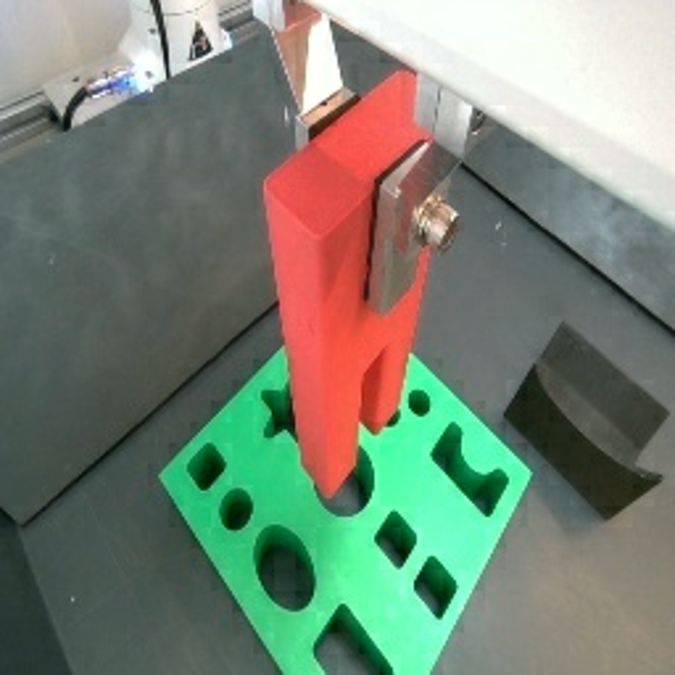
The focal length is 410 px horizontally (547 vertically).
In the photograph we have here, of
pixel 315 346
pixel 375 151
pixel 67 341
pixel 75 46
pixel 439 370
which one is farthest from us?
pixel 75 46

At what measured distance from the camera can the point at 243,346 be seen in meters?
0.467

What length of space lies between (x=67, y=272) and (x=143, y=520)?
0.620 ft

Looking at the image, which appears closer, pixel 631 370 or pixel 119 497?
pixel 119 497

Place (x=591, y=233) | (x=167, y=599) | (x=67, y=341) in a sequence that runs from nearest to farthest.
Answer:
(x=167, y=599) < (x=67, y=341) < (x=591, y=233)

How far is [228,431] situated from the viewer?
1.203ft

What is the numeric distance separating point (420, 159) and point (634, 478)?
359 millimetres

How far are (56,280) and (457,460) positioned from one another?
0.393 meters

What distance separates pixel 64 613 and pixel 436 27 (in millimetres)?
418

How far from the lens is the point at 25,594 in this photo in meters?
0.330

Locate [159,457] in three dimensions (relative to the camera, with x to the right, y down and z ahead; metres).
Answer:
(-0.167, 0.086, 0.404)

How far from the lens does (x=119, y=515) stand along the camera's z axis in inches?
14.89

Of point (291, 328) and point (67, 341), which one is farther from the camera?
point (67, 341)

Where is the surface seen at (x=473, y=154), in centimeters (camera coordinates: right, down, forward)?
(21.6, -21.0, 61.8)

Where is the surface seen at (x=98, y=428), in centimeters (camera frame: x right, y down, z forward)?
(-21.9, 6.3, 39.0)

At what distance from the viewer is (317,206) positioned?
118mm

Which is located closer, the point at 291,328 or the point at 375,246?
the point at 375,246

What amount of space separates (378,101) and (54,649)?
1.265ft

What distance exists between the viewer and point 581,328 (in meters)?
0.499

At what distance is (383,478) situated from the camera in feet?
1.161

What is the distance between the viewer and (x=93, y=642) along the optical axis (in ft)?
1.092

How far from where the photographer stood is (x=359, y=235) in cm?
12.6

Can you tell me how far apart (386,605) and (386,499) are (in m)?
0.062
